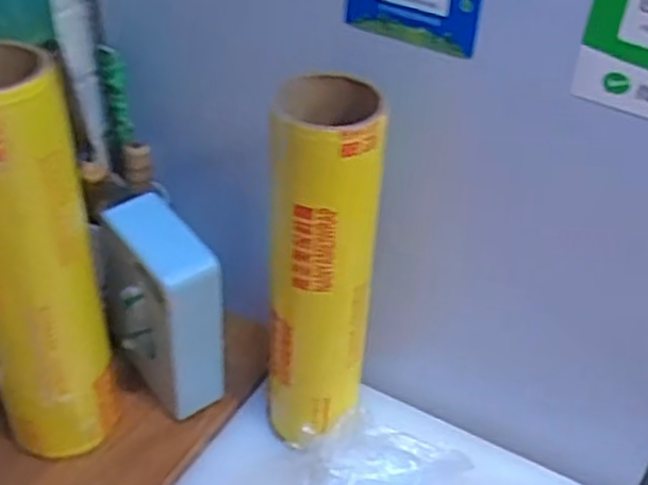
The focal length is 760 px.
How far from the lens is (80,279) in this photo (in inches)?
24.85

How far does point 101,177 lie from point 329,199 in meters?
0.251

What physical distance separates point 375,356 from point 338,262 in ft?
0.751

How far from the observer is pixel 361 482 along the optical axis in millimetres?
687

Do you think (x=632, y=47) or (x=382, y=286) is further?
(x=382, y=286)

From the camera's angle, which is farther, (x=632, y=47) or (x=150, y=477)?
(x=150, y=477)

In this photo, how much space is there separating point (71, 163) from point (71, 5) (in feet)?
0.806

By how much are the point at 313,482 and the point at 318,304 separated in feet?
0.582

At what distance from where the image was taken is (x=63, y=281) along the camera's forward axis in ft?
2.012

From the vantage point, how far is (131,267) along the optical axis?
2.176 ft

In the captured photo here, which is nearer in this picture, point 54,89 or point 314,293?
point 54,89

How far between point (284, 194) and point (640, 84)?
0.266 meters

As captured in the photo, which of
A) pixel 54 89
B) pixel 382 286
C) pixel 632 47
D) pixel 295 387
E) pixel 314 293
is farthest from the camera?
pixel 382 286

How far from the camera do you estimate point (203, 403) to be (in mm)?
761

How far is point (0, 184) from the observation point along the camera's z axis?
21.55 inches

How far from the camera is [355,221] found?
0.572 m

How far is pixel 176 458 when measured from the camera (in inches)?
28.79

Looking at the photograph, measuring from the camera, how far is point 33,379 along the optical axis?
2.171 feet

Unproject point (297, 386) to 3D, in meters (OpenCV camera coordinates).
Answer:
(-0.022, 0.126, 0.686)

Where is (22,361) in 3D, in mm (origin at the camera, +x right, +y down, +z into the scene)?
(-241, 94, 652)

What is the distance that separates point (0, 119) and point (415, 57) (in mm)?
302

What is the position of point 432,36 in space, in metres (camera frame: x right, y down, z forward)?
(0.084, -0.159, 0.576)

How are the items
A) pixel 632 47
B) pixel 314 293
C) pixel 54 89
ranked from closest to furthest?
1. pixel 632 47
2. pixel 54 89
3. pixel 314 293
